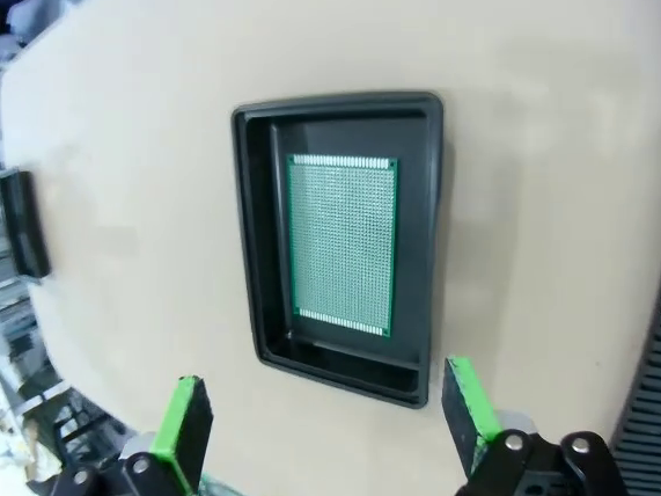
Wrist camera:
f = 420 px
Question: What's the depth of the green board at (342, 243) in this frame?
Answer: 28.1 cm

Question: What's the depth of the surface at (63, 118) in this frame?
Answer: 43.5 cm

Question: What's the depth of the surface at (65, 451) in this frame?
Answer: 229.3 cm

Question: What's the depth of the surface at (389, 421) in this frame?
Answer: 30.6 cm

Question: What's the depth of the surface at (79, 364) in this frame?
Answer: 61.0 cm

